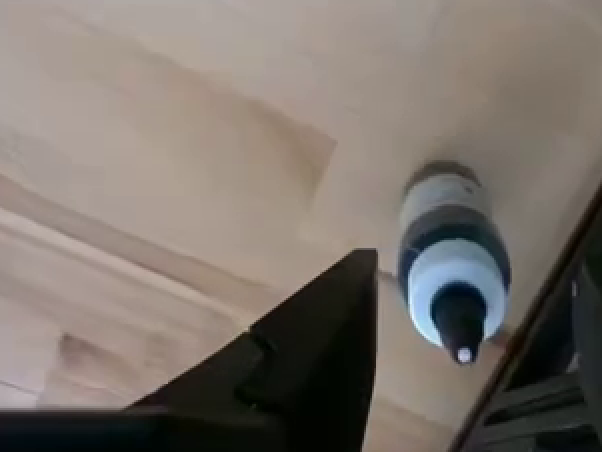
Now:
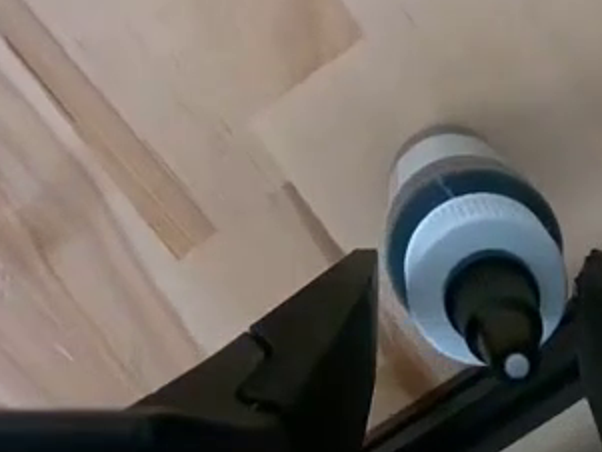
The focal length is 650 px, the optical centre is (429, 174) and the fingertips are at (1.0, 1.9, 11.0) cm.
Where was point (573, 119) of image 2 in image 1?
[508, 114]
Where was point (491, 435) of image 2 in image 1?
[560, 351]
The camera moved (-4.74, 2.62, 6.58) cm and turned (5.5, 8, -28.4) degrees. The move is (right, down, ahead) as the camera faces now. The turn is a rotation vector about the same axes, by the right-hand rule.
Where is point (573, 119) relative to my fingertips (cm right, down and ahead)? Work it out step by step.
In image 1: (508, 114)
Lens distortion: small
Without the rotation = (508, 114) rotated by (-5.5, -8, 28.4) degrees = (424, 197)
Shift in x = 424 - 573 = -149 px
Pixels from centre = 424 - 429 = -5 px
Depth = (focal length · move right - pixels from centre · move ahead) / shift = (650 · (-4.74) - (-5) · 6.58) / (-149) = (-3081 - (-32.9)) / (-149) = -3048.1 / (-149) = 20.5 cm
Right of the camera = (x - centre x) · depth / focal length = (573 - 429) · 20.5 / 650 = 4.5 cm
Down from the camera = (y - centre y) · depth / focal length = (119 - 174) · 20.5 / 650 = -1.7 cm
Offset = (right, down, depth) - fingertips = (4.5, -1.7, 20.5) - (1.0, 1.9, 11.0) = (3.5, -3.6, 9.5) cm
Would the fingertips close on that exact spot? no
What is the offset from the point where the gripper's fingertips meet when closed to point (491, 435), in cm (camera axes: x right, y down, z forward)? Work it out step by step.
In image 1: (560, 351)
Lens distortion: small
Without the rotation = (560, 351) rotated by (-5.5, -8, 28.4) degrees = (357, 436)
Shift in x = 357 - 491 = -134 px
Pixels from centre = 357 - 429 = -72 px
Depth = (focal length · move right - pixels from centre · move ahead) / shift = (650 · (-4.74) - (-72) · 6.58) / (-134) = (-3081 - (-473.76)) / (-134) = -2607.24 / (-134) = 19.5 cm
Right of the camera = (x - centre x) · depth / focal length = (491 - 429) · 19.5 / 650 = 1.9 cm
Down from the camera = (y - centre y) · depth / focal length = (435 - 174) · 19.5 / 650 = 7.8 cm
Offset = (right, down, depth) - fingertips = (1.9, 7.8, 19.5) - (1.0, 1.9, 11.0) = (0.9, 5.9, 8.5) cm
Would the fingertips close on that exact spot? no
